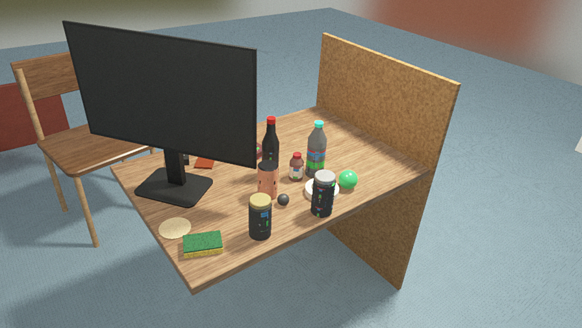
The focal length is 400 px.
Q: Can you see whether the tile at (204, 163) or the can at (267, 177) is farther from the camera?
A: The tile
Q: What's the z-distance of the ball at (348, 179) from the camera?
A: Around 1.36 m
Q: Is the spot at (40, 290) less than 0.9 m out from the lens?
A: Nope
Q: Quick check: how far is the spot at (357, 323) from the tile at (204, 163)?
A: Around 0.95 m
